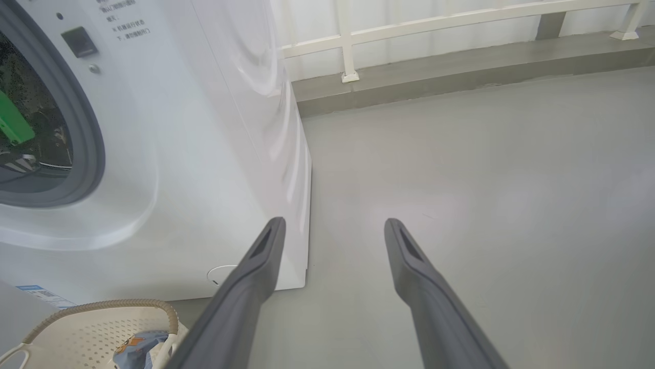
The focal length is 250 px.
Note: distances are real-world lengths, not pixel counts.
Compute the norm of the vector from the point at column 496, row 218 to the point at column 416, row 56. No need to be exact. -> 799 mm
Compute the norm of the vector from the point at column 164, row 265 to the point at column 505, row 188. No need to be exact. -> 688 mm
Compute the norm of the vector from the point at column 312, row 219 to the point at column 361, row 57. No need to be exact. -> 749 mm
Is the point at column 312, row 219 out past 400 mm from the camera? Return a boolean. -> true
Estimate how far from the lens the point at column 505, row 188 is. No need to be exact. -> 556 mm
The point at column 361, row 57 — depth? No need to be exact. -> 1014 mm
